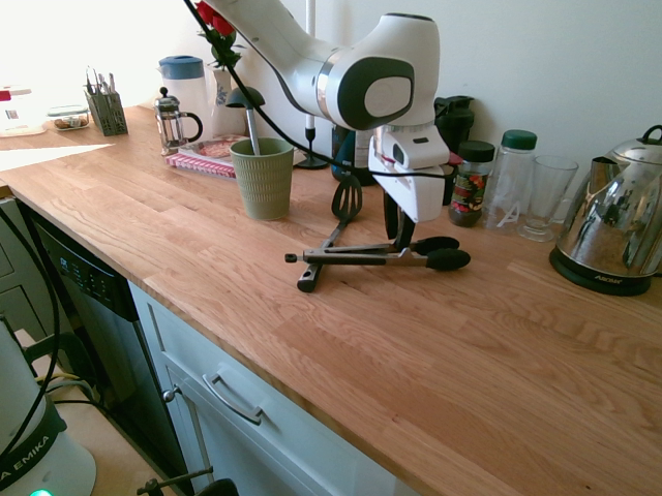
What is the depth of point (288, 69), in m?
0.540
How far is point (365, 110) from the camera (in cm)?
48.1
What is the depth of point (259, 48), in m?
0.507
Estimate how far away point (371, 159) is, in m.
0.702
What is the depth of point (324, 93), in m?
0.495
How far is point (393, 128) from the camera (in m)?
0.557
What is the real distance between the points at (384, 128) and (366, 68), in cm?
11.4
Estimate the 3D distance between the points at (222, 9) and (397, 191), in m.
0.328
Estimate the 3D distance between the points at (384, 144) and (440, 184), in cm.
9.7
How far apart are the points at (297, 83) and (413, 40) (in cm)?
15.5
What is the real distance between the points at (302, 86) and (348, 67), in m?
0.087
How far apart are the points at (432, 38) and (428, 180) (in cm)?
17.3
